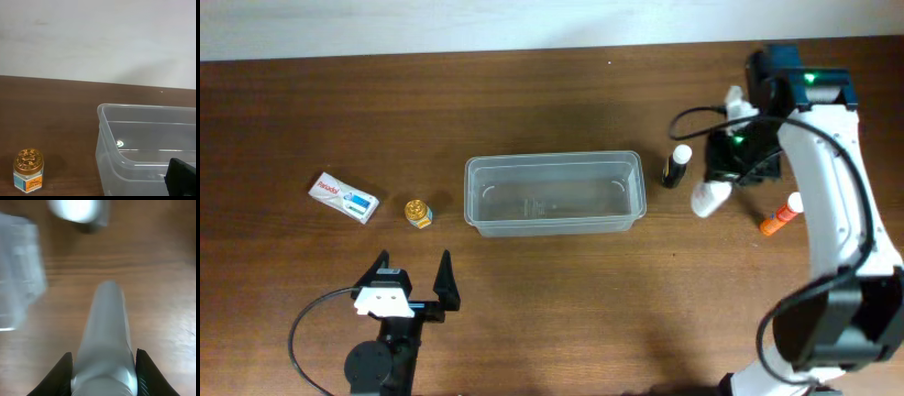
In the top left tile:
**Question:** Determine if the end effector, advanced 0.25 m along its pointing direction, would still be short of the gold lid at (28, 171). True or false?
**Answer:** False.

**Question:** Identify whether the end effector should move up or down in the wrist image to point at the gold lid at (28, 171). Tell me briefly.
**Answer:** Head down to aim at the gold lid at (28, 171).

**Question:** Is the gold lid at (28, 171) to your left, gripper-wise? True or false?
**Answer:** True.

